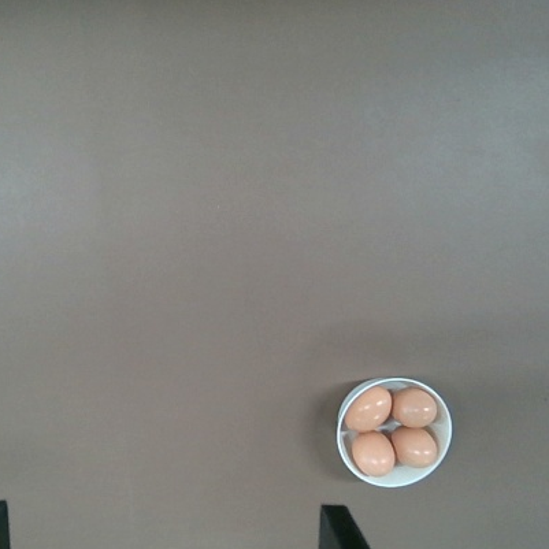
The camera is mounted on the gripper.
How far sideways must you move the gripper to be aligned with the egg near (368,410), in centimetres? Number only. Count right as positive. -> +18.4
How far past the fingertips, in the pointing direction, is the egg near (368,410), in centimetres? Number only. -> 37.1
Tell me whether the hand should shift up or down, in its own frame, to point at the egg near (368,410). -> down
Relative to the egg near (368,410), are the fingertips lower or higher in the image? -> lower
